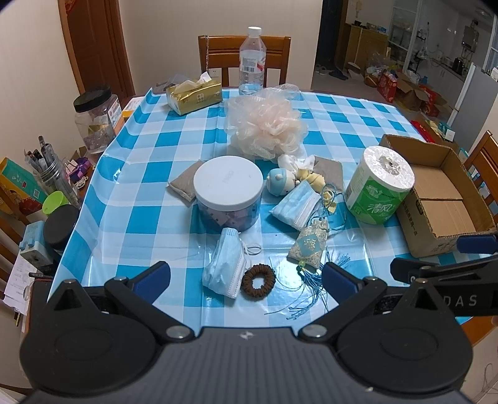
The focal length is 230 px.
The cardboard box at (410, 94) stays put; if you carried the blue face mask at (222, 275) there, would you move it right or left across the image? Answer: Right
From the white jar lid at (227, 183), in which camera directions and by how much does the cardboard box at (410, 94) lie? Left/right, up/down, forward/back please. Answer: Right: 224.3 cm, up: 150.8 cm and forward: 193.9 cm
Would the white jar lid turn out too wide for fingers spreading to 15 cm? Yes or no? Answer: No
